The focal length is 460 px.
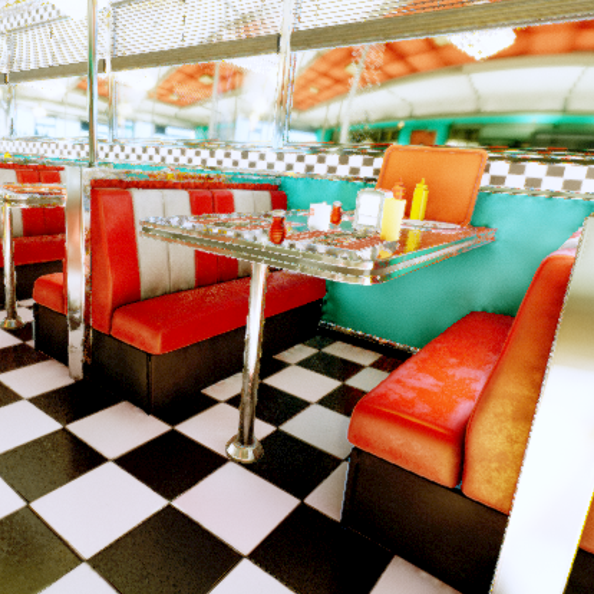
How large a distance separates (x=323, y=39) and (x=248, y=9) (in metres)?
0.75

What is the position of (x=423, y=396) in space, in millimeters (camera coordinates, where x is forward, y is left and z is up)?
(1574, -396, -319)

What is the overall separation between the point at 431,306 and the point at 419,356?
110 cm

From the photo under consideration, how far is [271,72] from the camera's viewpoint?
3.28 m

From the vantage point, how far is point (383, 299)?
123 inches

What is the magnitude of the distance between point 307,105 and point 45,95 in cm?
346

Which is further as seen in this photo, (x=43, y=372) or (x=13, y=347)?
(x=13, y=347)

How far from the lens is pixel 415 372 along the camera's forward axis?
5.75ft

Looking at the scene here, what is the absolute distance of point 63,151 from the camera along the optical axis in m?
4.70

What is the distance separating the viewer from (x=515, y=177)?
2612 millimetres

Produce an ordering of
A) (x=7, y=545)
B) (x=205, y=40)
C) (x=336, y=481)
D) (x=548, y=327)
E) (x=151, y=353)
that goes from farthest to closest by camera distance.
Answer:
(x=205, y=40), (x=151, y=353), (x=336, y=481), (x=7, y=545), (x=548, y=327)

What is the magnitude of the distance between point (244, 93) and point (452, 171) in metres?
1.68

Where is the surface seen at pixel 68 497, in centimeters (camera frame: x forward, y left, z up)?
(151, 79, -69)

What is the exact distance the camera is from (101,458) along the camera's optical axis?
173 cm

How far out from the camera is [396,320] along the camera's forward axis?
3099 mm

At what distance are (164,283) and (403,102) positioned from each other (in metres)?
1.81

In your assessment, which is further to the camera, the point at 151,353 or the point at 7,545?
the point at 151,353

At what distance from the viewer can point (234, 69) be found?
11.3 feet

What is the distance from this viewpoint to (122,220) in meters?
2.12

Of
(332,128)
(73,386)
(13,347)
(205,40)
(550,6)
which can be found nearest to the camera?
(73,386)

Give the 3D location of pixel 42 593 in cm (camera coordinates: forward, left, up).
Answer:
(117, 69, -79)

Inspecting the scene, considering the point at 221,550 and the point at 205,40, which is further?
the point at 205,40

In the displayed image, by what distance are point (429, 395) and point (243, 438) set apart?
0.75m
